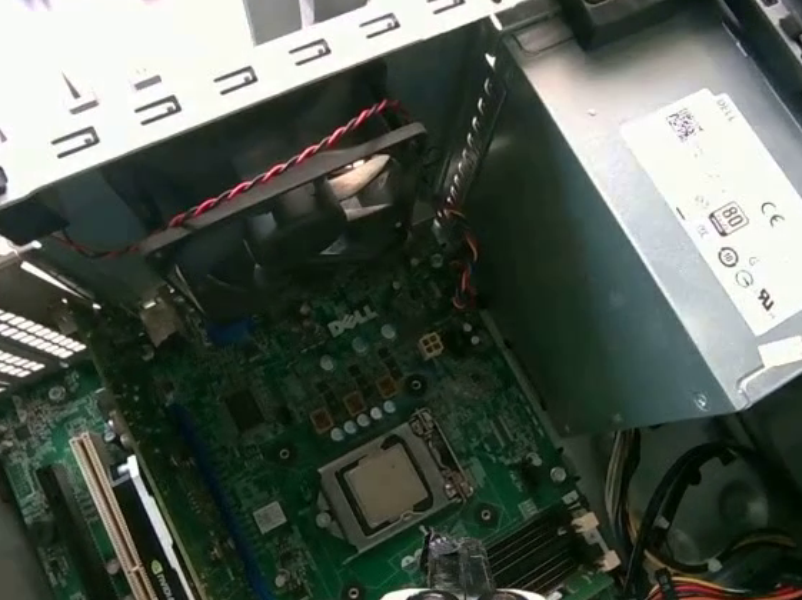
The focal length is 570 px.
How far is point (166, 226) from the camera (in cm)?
15.7
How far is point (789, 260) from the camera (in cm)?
17.7
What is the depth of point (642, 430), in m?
0.32
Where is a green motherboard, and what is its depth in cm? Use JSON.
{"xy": [359, 420], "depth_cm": 28.3}
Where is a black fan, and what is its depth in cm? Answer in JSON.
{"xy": [336, 210], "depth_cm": 20.1}
